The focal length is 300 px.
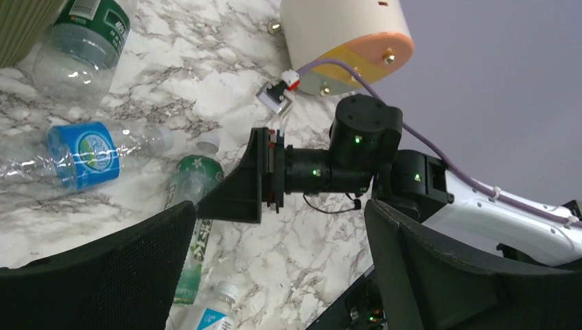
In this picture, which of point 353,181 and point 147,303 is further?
point 353,181

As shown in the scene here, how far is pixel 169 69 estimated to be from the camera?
43.9cm

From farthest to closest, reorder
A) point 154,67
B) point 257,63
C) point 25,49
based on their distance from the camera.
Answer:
point 257,63
point 154,67
point 25,49

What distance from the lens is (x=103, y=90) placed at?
0.322 meters

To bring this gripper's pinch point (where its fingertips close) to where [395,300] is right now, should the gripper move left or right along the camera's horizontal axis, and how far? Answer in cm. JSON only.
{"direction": "right", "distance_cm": 4.5}

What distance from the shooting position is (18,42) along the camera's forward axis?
26.4 centimetres

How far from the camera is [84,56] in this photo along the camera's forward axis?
0.300m

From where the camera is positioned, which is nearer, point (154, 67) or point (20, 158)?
point (20, 158)

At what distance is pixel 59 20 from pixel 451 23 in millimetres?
852

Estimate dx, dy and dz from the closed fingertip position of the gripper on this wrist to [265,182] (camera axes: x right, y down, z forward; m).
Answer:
(-0.024, -0.003, 0.187)

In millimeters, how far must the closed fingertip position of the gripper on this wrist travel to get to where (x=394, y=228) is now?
60

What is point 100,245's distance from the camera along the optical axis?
0.290ft

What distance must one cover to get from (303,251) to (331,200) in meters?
0.159

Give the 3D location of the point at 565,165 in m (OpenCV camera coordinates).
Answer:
(0.633, -0.008, 0.684)

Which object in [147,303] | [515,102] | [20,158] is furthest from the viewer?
[515,102]

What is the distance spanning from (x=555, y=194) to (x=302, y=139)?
0.620m

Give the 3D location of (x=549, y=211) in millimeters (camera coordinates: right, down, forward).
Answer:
(300, 50, 345)

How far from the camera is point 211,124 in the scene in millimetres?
475

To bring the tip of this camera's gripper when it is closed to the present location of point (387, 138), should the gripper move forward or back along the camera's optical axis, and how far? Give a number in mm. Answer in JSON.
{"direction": "forward", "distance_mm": 157}

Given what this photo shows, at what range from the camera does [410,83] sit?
0.868m

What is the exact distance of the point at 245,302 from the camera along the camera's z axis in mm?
445

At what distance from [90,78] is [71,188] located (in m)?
0.113

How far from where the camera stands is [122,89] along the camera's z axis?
380 mm

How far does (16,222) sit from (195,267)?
0.170 meters

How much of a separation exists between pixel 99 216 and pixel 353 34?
1.501ft

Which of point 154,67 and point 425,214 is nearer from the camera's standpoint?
point 425,214

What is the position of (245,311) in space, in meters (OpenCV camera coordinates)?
(-0.072, 0.212, 0.441)
